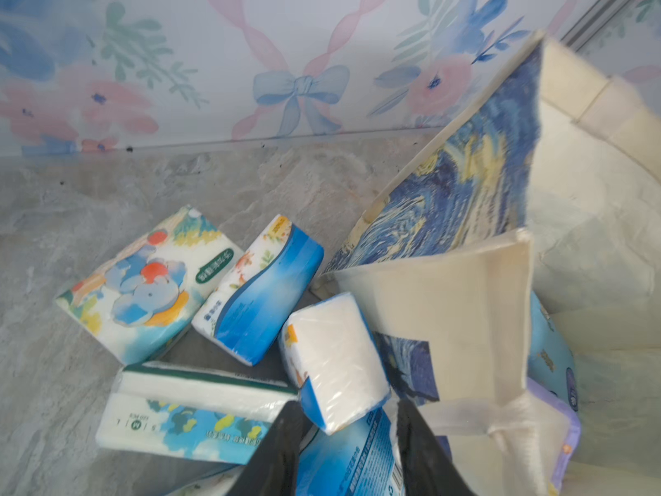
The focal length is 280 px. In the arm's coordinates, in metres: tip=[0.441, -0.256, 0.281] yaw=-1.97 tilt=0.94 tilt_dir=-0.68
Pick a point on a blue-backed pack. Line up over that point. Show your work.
Blue-backed pack: pixel (244, 312)
Going straight down, the gripper lands at: (272, 393)
Error right in the image ≈ -0.041 m
Error up in the image ≈ 0.065 m
Image right, in the arm's axes = (cos(yaw), sin(yaw)) = (cos(-1.97), sin(-1.97)) = (-0.389, -0.921)
Image up, in the arm's axes = (-sin(yaw), cos(yaw)) = (0.921, -0.389)
Move = error right × image right + error up × image up = -0.041 × (-0.389, -0.921) + 0.065 × (0.921, -0.389) = (0.076, 0.012) m
Goal = tip + move = (0.441, -0.256) + (0.076, 0.012) = (0.517, -0.244) m
Length of the move = √(0.076² + 0.012²) = 0.077 m
Lined up to begin with (within 0.02 m)? 0.077 ≥ 0.02, so no
